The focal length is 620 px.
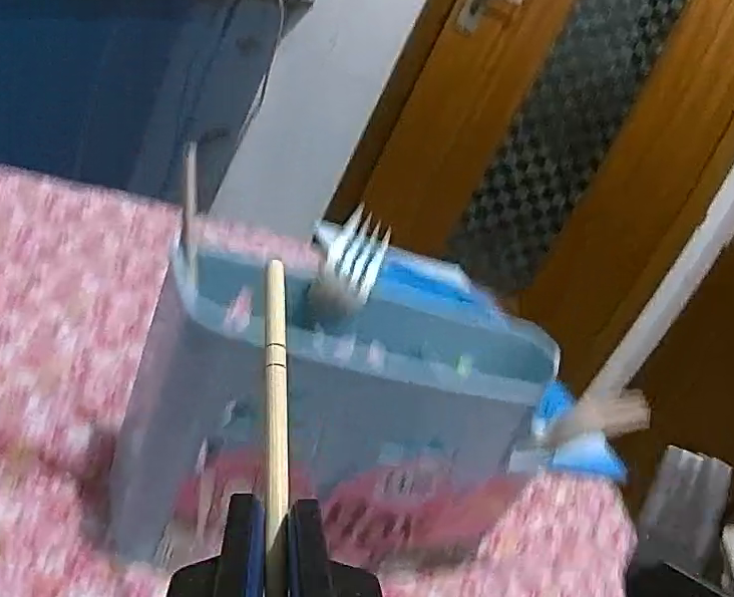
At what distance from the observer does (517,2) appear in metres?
1.266

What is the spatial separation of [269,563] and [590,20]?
148.7cm

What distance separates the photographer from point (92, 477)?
237 mm

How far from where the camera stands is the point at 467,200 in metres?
1.482

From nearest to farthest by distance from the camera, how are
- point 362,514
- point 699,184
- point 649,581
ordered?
1. point 649,581
2. point 362,514
3. point 699,184

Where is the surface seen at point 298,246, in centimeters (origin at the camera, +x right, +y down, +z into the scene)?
(-6.0, -4.7, 54.6)

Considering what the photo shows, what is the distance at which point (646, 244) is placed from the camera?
1.495 meters

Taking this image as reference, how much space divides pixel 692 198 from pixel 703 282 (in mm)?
221

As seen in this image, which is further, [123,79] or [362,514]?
[123,79]

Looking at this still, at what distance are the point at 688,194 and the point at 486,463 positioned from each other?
1.460 meters

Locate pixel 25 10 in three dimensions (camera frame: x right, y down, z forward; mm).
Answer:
(-365, -335, 560)

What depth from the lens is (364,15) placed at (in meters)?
1.434

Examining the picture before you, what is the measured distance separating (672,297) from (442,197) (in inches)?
26.18

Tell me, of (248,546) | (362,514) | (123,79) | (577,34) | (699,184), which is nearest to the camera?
(248,546)

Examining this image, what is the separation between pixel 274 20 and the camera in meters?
1.306

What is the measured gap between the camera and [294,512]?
111mm

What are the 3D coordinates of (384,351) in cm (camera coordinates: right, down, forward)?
(0.8, 2.4, 27.7)

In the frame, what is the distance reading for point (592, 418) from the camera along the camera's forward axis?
11.03 inches

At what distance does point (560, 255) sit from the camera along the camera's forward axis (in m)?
1.528

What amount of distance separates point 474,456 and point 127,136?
92.9 centimetres

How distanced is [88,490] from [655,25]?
1.533 metres

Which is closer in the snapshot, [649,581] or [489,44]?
[649,581]
